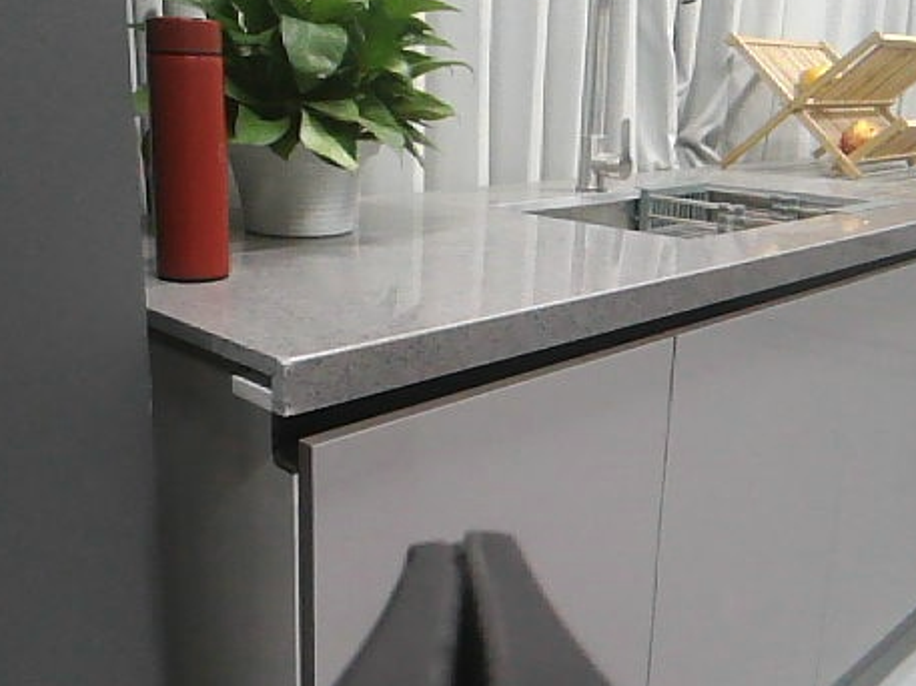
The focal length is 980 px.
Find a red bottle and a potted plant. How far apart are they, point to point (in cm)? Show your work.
Red bottle: pixel (191, 149), depth ≈ 92.9 cm
Potted plant: pixel (299, 73), depth ≈ 109.2 cm
Difference in the image plane ≈ 13.7 cm
Depth difference = 109.2 - 92.9 = 16.3 cm
Total distance = √(difference in the image plane² + depth difference²) = √(13.7² + 16.3²) = 21.3 cm
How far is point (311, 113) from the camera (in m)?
1.124
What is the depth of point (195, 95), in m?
0.916
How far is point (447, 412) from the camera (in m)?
0.826
